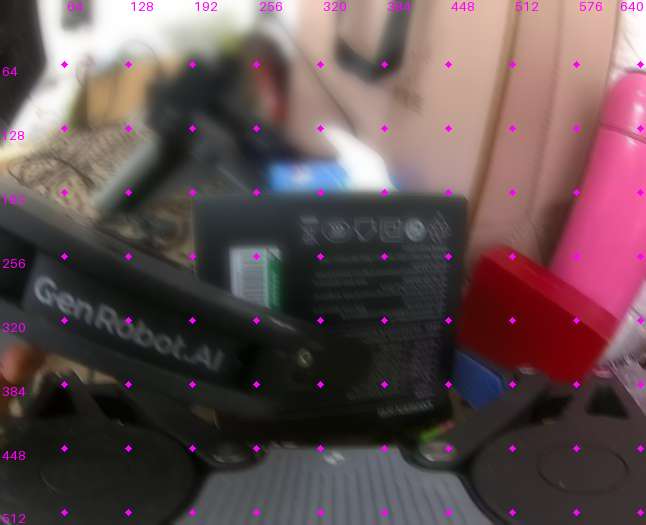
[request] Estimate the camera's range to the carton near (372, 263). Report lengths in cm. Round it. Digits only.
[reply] 11
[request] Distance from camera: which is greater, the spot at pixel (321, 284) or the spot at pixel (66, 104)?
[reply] spot at pixel (66, 104)
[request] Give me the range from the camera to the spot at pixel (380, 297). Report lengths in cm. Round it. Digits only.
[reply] 11
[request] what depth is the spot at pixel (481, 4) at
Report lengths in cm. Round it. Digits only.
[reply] 14
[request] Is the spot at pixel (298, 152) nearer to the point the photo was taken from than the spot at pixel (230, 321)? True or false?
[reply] False
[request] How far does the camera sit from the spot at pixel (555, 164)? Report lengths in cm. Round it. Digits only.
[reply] 18
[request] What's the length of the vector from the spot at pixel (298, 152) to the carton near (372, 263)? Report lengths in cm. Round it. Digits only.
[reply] 32
